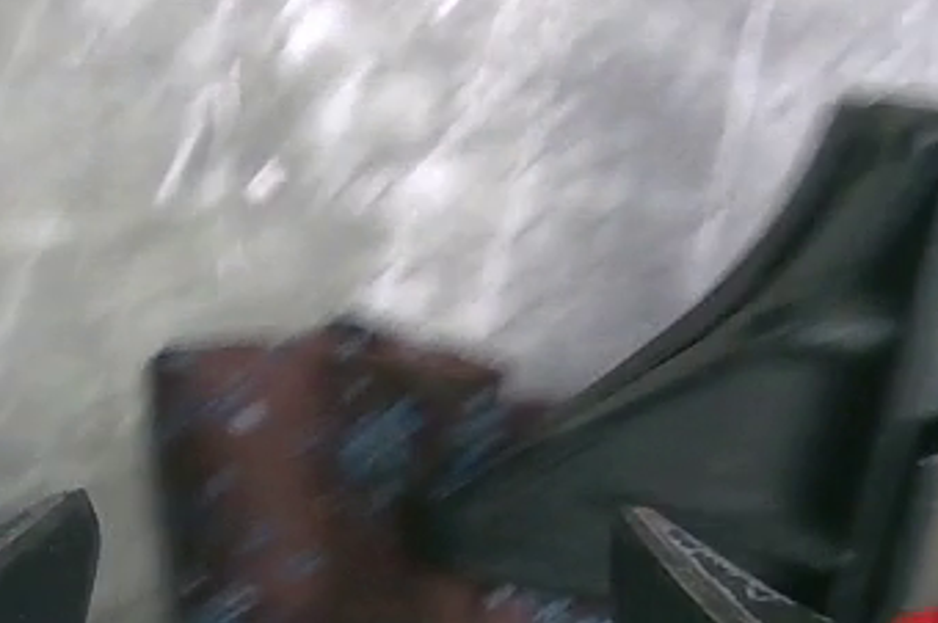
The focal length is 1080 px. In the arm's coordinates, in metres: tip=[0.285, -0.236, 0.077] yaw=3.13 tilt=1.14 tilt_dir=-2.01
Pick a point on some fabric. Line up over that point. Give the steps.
Fabric: pixel (304, 447)
Going straight down, the gripper lands at: (131, 518)
Gap right in the picture: about 0.022 m
Gap up in the picture: about 0.013 m
Picture right, in the arm's axes = (cos(yaw), sin(yaw)) = (cos(3.13), sin(3.13)) = (-1.000, 0.012)
Picture up, in the arm's axes = (-sin(yaw), cos(yaw)) = (-0.012, -1.000)
Move = gap right * picture right + gap up * picture up = 0.022 * (-1.000, 0.012) + 0.013 * (-0.012, -1.000) = (-0.022, -0.013) m
Goal = tip + move = (0.285, -0.236) + (-0.022, -0.013) = (0.263, -0.249) m
Length of the move = sqrt((-0.022)^2 + (-0.013)^2) = 0.026 m
Lined up before the move (within 0.02 m)? 0.026 >= 0.02, so no
